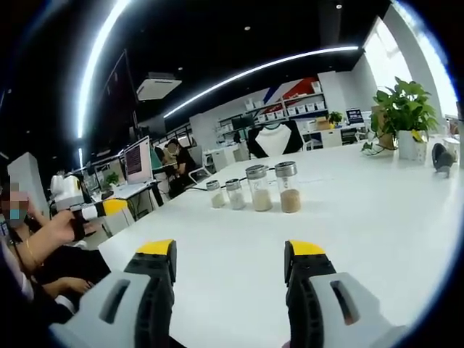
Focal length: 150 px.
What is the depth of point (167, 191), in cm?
215.6
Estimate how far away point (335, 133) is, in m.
2.14
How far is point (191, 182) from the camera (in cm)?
227.7
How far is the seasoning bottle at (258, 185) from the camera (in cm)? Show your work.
Actual span ~ 12.9 cm
Endpoints: (255, 165), (262, 211)
Span in pixels = sqrt((262 - 255)**2 + (211 - 165)**2) = 47 px
Depth = focal length * actual span / span in pixels = 150 * 12.9 / 47 = 41.2 cm
